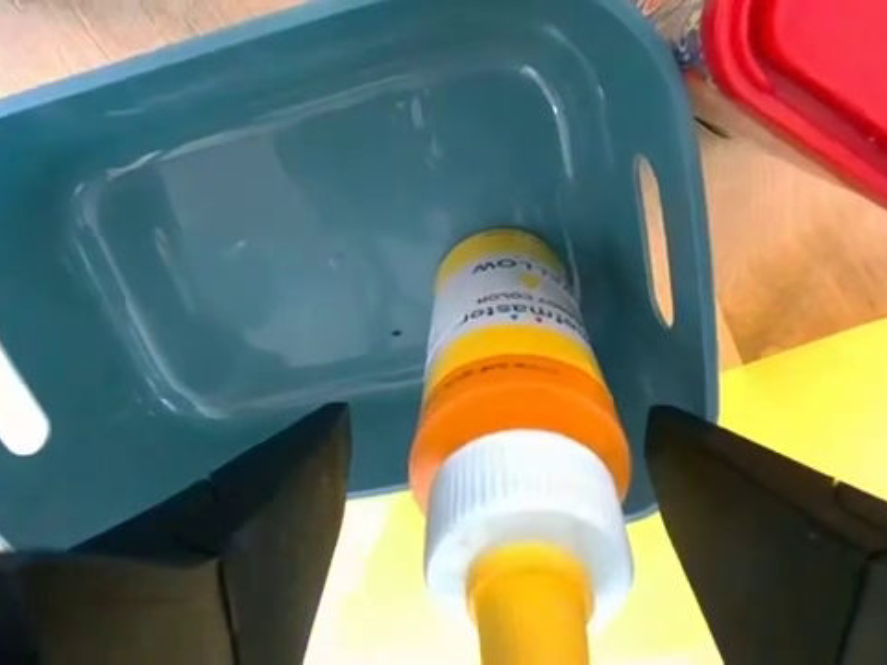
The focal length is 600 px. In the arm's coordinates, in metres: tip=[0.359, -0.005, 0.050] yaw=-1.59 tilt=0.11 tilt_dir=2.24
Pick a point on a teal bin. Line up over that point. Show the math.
Teal bin: at (185, 218)
Going straight down, the gripper lands at: (506, 432)
Gap right in the image ~ -0.085 m
Gap up in the image ~ 0.022 m
Image right, in the arm's axes = (cos(yaw), sin(yaw)) = (cos(-1.59), sin(-1.59)) = (-0.019, -1.000)
Image up, in the arm's axes = (-sin(yaw), cos(yaw)) = (1.000, -0.019)
Move = gap right * image right + gap up * image up = -0.085 * (-0.019, -1.000) + 0.022 * (1.000, -0.019) = (0.024, 0.085) m
Goal = tip + move = (0.359, -0.005) + (0.024, 0.085) = (0.383, 0.080) m
Distance to move = sqrt(0.024**2 + 0.085**2) = 0.088 m
Lined up before the move (within 0.02 m)? 0.088 >= 0.02, so no
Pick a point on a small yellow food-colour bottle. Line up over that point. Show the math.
Small yellow food-colour bottle: at (518, 453)
Going straight down, the gripper lands at: (506, 432)
Gap right in the image ~ 0.001 m
Gap up in the image ~ 0.014 m (as if seen from straight overhead; perspective puts the point's pixel below the landing spot)
Image right, in the arm's axes = (cos(yaw), sin(yaw)) = (cos(-1.59), sin(-1.59)) = (-0.019, -1.000)
Image up, in the arm's axes = (-sin(yaw), cos(yaw)) = (1.000, -0.019)
Move = gap right * image right + gap up * image up = 0.001 * (-0.019, -1.000) + 0.014 * (1.000, -0.019) = (0.014, -0.001) m
Goal = tip + move = (0.359, -0.005) + (0.014, -0.001) = (0.373, -0.006) m
Distance to move = sqrt(0.014**2 + (-0.001)**2) = 0.014 m
Lined up before the move (within 0.02 m)? 0.014 < 0.02, so yes
